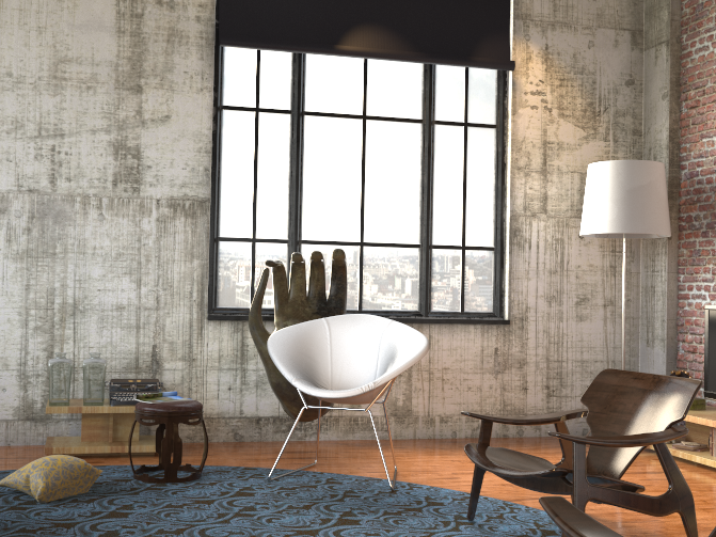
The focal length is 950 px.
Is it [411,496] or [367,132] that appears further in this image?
[367,132]

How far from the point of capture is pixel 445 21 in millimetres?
7810

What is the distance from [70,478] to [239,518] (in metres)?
1.05

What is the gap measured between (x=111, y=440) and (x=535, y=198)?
3965 mm

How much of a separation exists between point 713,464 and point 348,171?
3.47 metres

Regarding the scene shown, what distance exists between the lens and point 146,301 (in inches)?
280

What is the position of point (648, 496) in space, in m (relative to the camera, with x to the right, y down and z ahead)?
(1.33, 1.05, 4.41)

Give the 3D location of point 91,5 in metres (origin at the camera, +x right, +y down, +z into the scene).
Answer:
(-2.01, -1.97, 7.03)

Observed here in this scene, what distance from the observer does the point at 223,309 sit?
24.2 feet

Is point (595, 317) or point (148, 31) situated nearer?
point (148, 31)

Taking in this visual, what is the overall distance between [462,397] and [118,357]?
279 centimetres

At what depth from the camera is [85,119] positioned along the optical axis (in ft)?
23.0

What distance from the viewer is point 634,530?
4891mm

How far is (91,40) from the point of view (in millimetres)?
7029

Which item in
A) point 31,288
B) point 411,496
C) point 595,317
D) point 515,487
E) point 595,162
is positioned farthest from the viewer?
point 595,317

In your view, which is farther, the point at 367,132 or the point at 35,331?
the point at 367,132

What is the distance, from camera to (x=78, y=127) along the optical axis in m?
6.99

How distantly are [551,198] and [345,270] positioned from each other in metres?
2.12

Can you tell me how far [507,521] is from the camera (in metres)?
4.97

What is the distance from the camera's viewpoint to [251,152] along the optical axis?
7466 millimetres

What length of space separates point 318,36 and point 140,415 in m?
3.41

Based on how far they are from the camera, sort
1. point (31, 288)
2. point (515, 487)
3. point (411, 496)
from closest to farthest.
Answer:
point (411, 496)
point (515, 487)
point (31, 288)

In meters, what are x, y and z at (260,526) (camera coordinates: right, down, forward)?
(-0.48, 1.28, 4.69)
